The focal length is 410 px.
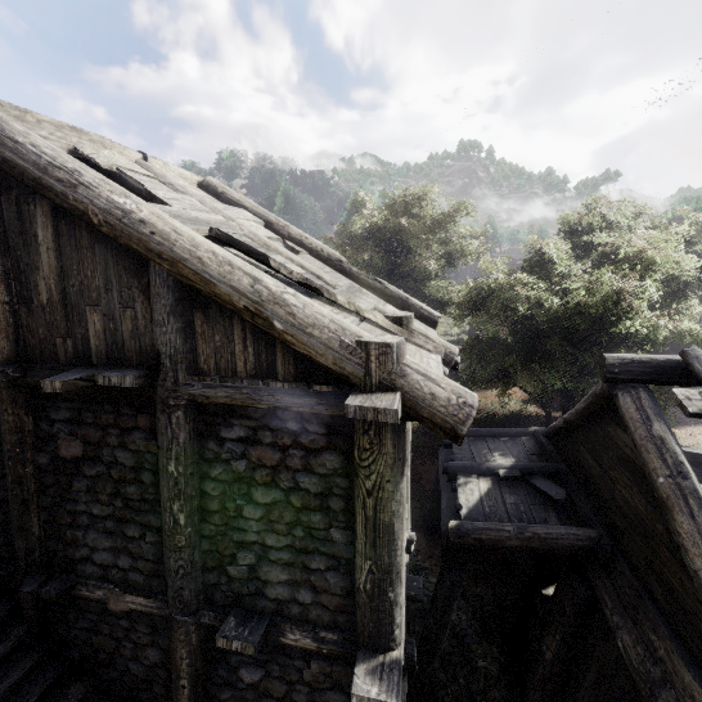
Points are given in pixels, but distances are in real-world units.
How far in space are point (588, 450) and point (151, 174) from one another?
9.01 metres

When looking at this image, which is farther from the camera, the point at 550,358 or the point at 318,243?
the point at 550,358

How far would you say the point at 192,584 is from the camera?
16.2ft

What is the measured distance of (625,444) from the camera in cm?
612

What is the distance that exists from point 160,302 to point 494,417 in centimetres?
1547

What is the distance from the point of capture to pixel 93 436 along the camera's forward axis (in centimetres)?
509

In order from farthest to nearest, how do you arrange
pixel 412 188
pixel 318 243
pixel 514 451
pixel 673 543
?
pixel 412 188 → pixel 514 451 → pixel 318 243 → pixel 673 543

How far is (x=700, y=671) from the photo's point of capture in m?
4.31

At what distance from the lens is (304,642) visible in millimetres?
4783

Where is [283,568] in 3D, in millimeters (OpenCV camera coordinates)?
(-796, 2555, 4807)

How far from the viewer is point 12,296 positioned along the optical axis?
493cm

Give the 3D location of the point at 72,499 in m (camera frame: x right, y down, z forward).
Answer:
(-3.68, 1.96, 5.29)

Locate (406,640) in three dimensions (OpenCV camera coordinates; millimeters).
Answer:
(629, 3296, 4726)

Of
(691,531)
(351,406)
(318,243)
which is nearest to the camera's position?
(351,406)

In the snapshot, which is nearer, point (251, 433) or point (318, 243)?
point (251, 433)

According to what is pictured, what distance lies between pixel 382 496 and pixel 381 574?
2.80 ft

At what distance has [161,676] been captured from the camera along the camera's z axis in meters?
5.38

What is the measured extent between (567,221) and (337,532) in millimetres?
15001

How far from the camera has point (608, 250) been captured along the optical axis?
14.3 metres

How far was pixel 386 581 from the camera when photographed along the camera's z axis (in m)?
4.39

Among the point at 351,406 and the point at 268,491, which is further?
the point at 268,491

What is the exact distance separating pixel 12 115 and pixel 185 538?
5.53 m

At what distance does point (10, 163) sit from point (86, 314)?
1.82m
